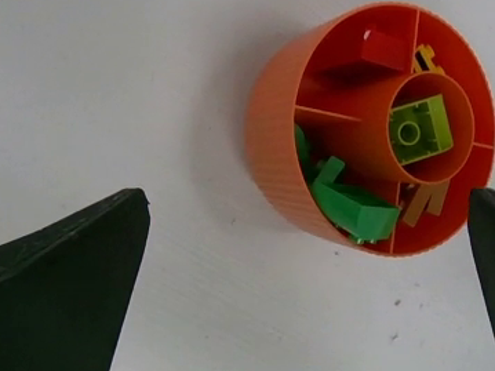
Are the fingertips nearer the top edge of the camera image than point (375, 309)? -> yes
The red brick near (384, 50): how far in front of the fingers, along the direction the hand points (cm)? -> 15.4 centimetres
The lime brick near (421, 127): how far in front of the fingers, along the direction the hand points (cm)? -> 11.5 centimetres
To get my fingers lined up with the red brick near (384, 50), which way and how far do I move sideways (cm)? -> 4.0 centimetres to the right
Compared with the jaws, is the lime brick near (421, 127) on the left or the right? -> right
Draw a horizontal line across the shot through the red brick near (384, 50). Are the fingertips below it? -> yes
